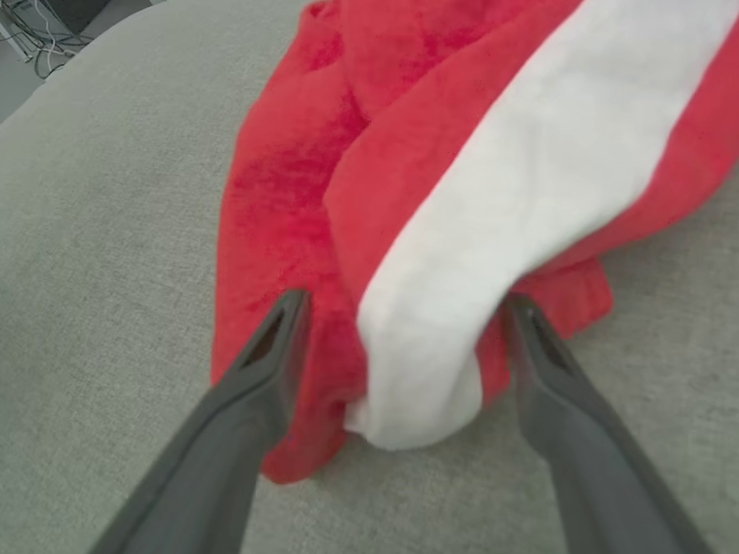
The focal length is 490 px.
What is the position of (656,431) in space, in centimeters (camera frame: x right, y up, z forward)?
(7.1, -3.8, 11.4)

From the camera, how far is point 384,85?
122mm

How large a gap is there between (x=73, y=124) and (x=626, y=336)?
400 millimetres

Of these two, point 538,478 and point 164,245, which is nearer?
point 538,478

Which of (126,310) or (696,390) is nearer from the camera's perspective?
(696,390)

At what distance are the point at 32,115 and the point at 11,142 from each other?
0.037 metres

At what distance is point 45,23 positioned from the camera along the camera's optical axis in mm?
1783

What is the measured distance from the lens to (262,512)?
0.487ft

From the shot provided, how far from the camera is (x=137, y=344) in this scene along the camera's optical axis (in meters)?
0.208

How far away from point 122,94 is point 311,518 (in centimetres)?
34.6

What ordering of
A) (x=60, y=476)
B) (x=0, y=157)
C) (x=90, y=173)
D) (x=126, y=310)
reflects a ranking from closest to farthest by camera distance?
(x=60, y=476) < (x=126, y=310) < (x=90, y=173) < (x=0, y=157)

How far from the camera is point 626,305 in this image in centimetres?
13.2

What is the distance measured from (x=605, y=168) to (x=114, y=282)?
0.716ft

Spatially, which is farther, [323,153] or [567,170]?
[323,153]

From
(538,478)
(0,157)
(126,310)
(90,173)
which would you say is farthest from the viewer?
(0,157)

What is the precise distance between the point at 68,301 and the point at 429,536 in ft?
0.682

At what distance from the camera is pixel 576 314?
119mm

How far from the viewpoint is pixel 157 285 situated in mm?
222

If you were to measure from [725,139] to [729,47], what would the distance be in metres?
0.026

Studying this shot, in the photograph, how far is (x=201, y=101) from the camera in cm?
30.5

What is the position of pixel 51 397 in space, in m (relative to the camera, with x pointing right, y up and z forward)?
(-0.135, -0.051, 0.216)

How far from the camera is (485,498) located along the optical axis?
12.4 centimetres

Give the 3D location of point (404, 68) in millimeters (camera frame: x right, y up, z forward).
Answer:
(9, 53, 122)
